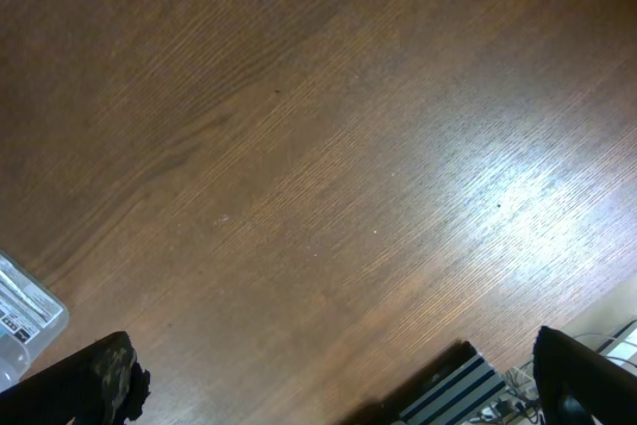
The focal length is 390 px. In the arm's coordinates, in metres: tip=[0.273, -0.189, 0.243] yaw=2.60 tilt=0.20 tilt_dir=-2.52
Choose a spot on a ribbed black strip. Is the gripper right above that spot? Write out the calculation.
Ribbed black strip: at (428, 400)
Spot straight below the gripper: (298, 182)
Gap right in the picture: about 0.130 m
Gap up in the picture: about -0.225 m
Picture right, in the arm's axes = (cos(yaw), sin(yaw)) = (cos(2.60), sin(2.60)) = (-0.857, 0.516)
Picture up, in the arm's axes = (-sin(yaw), cos(yaw)) = (-0.516, -0.857)
Move = gap right * picture right + gap up * picture up = 0.130 * (-0.857, 0.516) + (-0.225) * (-0.516, -0.857) = (0.005, 0.260) m
Target = tip + move = (0.273, -0.189) + (0.005, 0.260) = (0.278, 0.071) m
Distance to move = sqrt(0.005^2 + 0.260^2) = 0.260 m
Lined up (within 0.02 m)? 0.260 >= 0.02, so no
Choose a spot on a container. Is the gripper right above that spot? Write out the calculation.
Container: at (5, 316)
Spot straight below the gripper: (298, 182)
Gap right in the picture: about -0.225 m
Gap up in the picture: about -0.090 m
Picture right, in the arm's axes = (cos(yaw), sin(yaw)) = (cos(2.60), sin(2.60)) = (-0.857, 0.516)
Picture up, in the arm's axes = (-sin(yaw), cos(yaw)) = (-0.516, -0.857)
Move = gap right * picture right + gap up * picture up = -0.225 * (-0.857, 0.516) + (-0.090) * (-0.516, -0.857) = (0.239, -0.039) m
Target = tip + move = (0.273, -0.189) + (0.239, -0.039) = (0.512, -0.228) m
Distance to move = sqrt(0.239^2 + (-0.039)^2) = 0.242 m
Lined up (within 0.02 m)? 0.242 >= 0.02, so no
